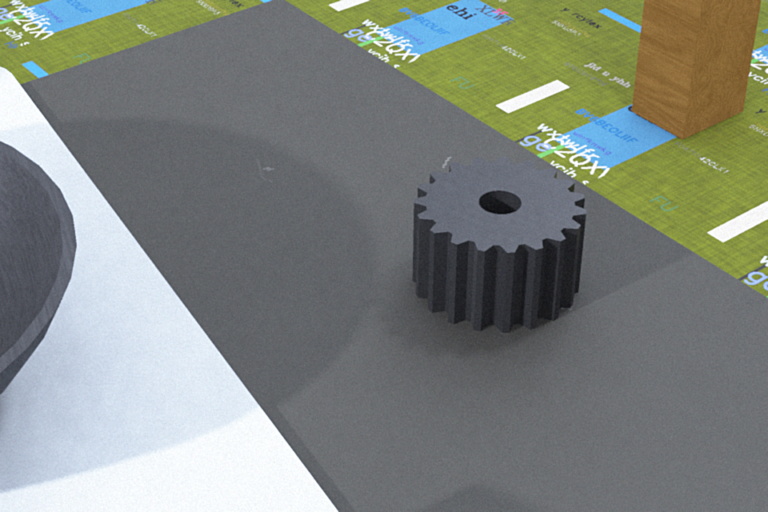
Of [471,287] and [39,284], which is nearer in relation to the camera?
[39,284]

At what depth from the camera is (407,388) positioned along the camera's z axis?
1.152ft

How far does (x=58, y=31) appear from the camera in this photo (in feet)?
7.254

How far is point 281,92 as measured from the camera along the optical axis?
46.1cm

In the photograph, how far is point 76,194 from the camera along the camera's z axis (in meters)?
0.412

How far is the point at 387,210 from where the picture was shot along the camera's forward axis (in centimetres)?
41.0

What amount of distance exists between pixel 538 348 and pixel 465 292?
0.022 m

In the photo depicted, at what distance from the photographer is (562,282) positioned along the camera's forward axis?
371 mm

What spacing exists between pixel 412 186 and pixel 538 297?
2.74 inches

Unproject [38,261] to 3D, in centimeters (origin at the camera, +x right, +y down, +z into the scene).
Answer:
(-7.8, 0.1, 34.7)

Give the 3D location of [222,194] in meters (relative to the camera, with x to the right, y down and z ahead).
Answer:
(-0.044, -0.017, 0.416)

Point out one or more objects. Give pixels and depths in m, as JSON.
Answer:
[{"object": "gear", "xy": [498, 243], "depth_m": 0.357}]

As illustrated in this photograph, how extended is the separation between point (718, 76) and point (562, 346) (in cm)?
165.5

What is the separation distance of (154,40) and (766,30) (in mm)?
1865

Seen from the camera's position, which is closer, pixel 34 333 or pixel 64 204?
pixel 34 333

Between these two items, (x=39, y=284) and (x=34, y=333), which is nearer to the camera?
(x=34, y=333)

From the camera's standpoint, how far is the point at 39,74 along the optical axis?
2.109 meters

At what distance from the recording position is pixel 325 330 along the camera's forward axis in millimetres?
368
